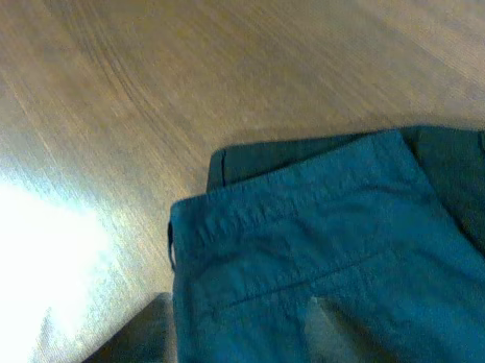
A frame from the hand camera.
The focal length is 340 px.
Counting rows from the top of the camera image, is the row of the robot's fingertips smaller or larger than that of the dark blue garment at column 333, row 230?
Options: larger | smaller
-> larger
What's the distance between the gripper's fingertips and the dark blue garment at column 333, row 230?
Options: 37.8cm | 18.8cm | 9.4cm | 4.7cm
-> 18.8cm
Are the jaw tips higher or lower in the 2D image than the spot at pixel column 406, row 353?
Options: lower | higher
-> higher
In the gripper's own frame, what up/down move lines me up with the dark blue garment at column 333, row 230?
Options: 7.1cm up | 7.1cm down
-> 7.1cm down
